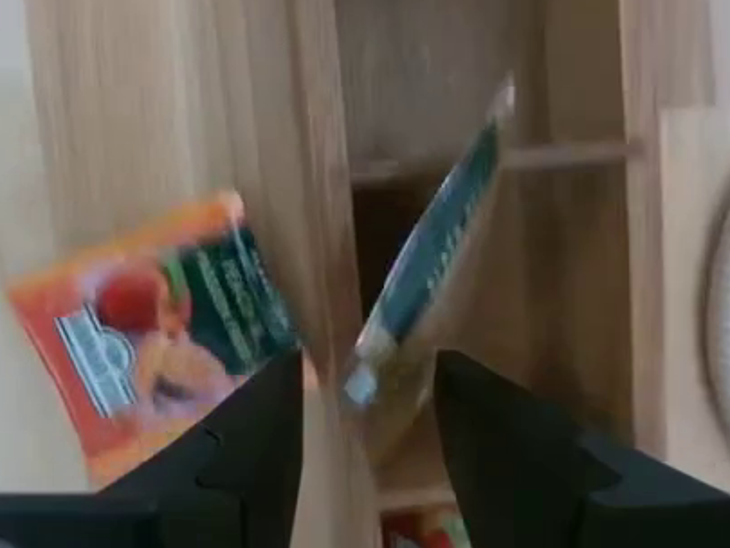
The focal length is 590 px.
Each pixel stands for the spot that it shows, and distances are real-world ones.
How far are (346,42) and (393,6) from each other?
0.017 metres

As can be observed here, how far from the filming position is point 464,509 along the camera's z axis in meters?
0.093

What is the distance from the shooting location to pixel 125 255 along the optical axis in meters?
0.165

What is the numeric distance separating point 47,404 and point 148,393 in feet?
0.107

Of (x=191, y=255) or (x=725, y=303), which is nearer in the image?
(x=191, y=255)

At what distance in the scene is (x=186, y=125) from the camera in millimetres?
167

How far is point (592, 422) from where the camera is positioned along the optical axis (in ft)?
0.542

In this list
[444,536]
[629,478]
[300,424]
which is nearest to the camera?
[629,478]

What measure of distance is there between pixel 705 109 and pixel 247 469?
0.185 m

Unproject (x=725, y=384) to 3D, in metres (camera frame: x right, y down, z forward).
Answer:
(0.112, 0.035, 0.193)

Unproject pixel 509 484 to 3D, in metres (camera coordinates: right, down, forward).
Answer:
(0.018, 0.027, 0.077)

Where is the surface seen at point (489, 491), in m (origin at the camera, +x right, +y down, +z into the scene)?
(0.017, 0.030, 0.083)

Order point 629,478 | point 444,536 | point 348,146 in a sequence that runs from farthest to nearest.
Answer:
point 348,146
point 444,536
point 629,478

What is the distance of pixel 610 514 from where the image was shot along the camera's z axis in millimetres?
57

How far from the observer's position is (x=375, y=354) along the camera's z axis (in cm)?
9.0

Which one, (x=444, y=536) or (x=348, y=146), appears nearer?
(x=444, y=536)

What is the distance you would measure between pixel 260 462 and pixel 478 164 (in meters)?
0.063

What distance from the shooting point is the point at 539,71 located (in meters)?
0.175

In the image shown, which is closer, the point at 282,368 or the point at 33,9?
the point at 282,368

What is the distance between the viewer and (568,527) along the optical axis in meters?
0.064

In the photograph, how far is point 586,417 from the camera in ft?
0.551

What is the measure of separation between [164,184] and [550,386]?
0.131 m

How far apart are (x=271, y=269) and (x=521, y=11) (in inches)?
4.12
